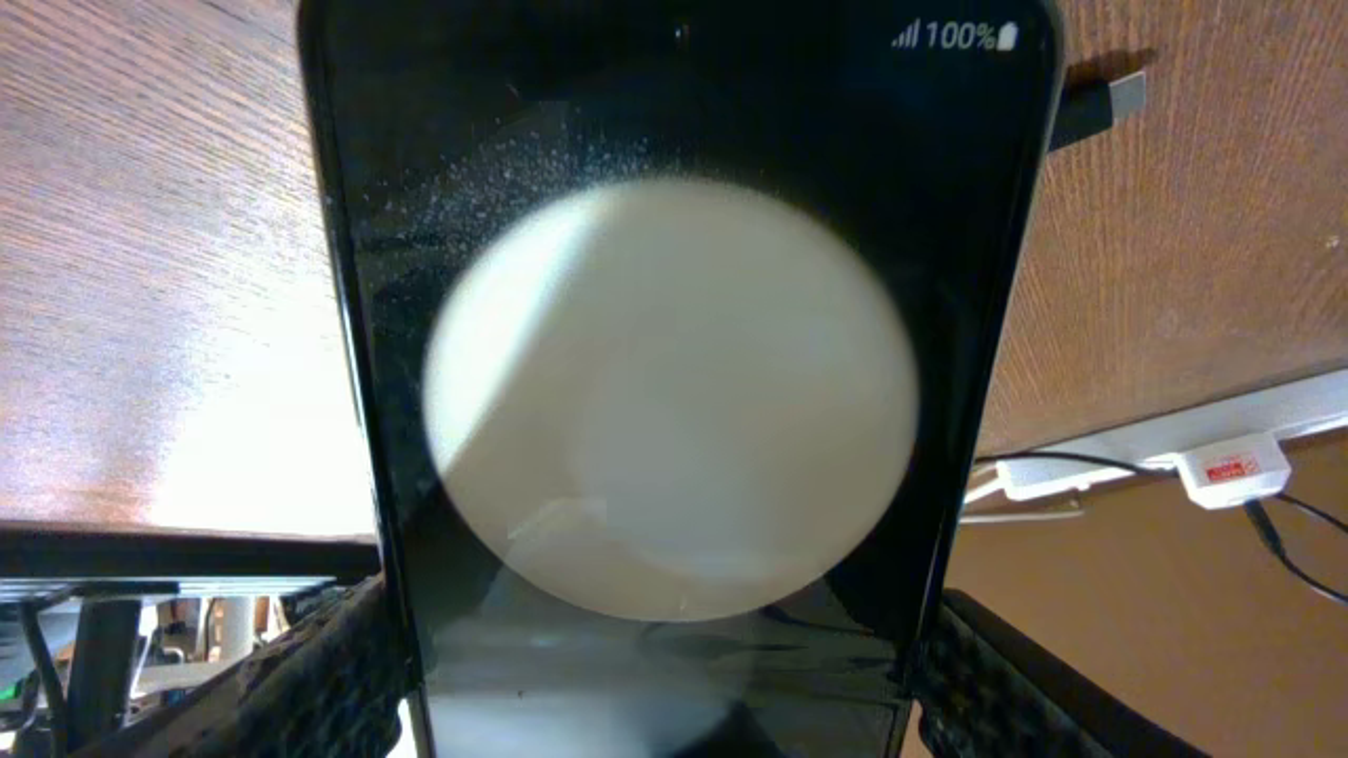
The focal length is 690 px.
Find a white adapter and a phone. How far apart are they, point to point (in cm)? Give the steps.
White adapter: pixel (1237, 470), depth ~ 39.7 cm
Phone: pixel (858, 108), depth ~ 5.9 cm
Difference in the image plane ~ 32.3 cm
Depth difference = 39.7 - 5.9 = 33.8 cm
Distance = sqrt(difference in the image plane**2 + depth difference**2) = sqrt(32.3**2 + 33.8**2) = 46.8 cm
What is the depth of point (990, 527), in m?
0.820
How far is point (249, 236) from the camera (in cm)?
14.1
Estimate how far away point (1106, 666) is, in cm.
71.4
